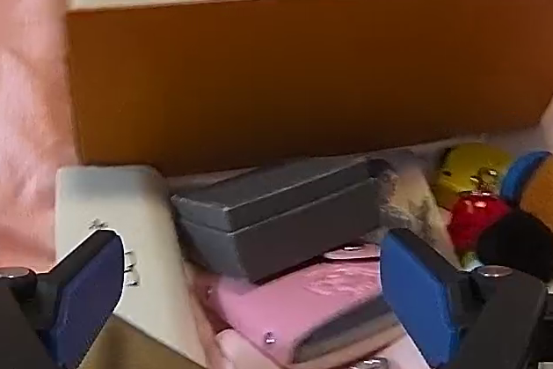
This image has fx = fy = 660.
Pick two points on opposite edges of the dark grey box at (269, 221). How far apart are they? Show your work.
Real size: about 8.7 cm
Endpoints: (190, 247), (377, 187)
Apparent size = sqrt((377 - 190)^2 + (247 - 187)^2) = 196 px
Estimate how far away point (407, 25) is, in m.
0.307
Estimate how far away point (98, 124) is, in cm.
30.7
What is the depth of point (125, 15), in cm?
26.7
